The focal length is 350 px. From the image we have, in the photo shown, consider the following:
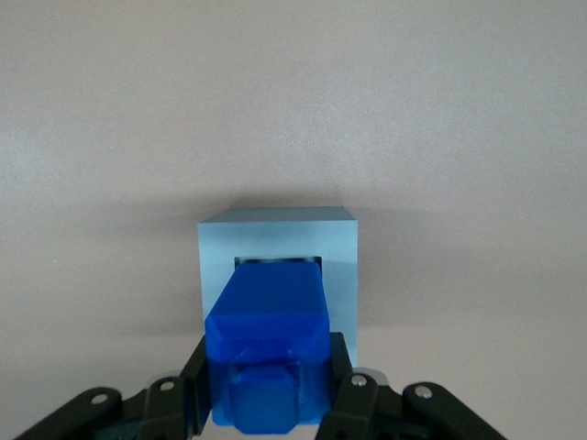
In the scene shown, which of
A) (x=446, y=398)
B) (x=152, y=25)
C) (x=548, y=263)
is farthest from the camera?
(x=548, y=263)

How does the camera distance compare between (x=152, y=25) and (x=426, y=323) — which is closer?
(x=152, y=25)

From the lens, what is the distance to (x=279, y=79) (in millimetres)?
264

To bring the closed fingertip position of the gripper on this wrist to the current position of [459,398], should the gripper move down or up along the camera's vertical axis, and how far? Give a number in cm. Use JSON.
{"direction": "down", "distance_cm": 9.8}

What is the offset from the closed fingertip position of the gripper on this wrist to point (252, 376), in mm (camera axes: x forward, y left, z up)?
(-34, 6, 0)

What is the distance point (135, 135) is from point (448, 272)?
0.269 m

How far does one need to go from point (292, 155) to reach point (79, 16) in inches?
7.38

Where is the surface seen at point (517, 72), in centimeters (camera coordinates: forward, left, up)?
(26.0, -16.3, 11.0)

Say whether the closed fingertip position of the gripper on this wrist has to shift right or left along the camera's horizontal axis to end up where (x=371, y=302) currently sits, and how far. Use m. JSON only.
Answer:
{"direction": "right", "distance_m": 0.069}

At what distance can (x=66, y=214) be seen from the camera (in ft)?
0.924

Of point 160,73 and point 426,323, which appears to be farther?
point 426,323

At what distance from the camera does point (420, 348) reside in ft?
0.960

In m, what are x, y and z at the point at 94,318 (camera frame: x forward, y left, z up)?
(0.294, 0.171, -0.082)

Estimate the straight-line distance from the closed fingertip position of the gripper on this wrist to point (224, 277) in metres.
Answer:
0.063

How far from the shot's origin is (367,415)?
0.286 feet

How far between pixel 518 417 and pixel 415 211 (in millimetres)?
203

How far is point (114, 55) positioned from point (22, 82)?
7.4 centimetres

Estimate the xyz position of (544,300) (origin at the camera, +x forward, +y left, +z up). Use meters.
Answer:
(0.285, -0.201, -0.065)

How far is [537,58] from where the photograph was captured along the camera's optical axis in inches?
10.15

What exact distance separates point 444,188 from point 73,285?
310 millimetres

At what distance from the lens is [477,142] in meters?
0.268

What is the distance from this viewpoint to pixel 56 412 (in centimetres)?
9.6

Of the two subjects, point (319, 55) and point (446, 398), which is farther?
point (319, 55)

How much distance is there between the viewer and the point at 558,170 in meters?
0.270

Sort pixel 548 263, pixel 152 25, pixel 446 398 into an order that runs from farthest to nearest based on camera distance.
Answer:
pixel 548 263 → pixel 152 25 → pixel 446 398

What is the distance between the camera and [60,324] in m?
0.296

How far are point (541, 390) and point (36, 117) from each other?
466 millimetres
